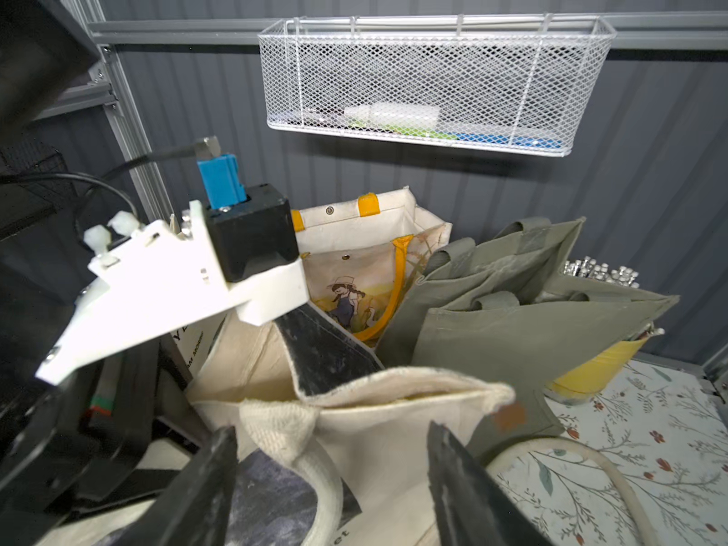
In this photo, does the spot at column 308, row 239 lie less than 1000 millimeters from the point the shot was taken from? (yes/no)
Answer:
Yes.
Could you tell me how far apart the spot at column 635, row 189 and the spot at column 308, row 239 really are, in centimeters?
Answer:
~49.4 centimeters.
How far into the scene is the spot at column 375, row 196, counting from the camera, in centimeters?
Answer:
~55.0 centimeters.
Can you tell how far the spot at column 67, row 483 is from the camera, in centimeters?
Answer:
~8.6 centimeters.
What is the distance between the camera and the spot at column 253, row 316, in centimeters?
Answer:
~13.0 centimeters.
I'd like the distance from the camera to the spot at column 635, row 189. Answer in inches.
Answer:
~18.9 inches.
